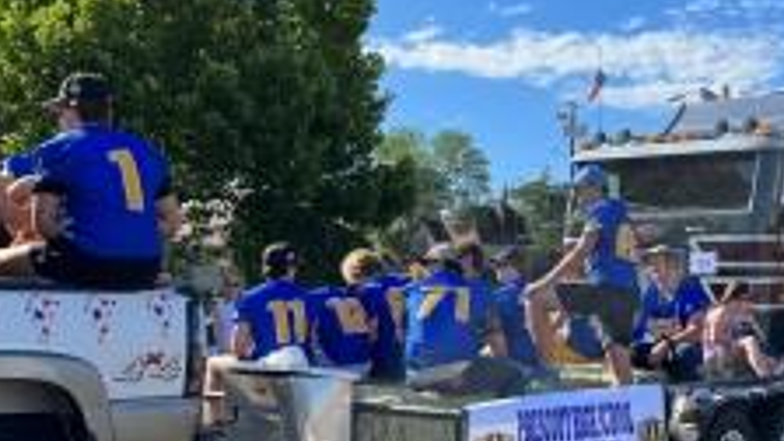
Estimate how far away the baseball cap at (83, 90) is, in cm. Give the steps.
Edges: (46, 101), (110, 99)
Actual span ≈ 28.0 cm
Span in the image = √((110 - 46)² + (101 - 99)²) = 64 px
Focal length ≈ 1410 px
Distance from the camera = focal length × actual span / span in the image = 1410 × 28.0 / 64 = 616.9 cm
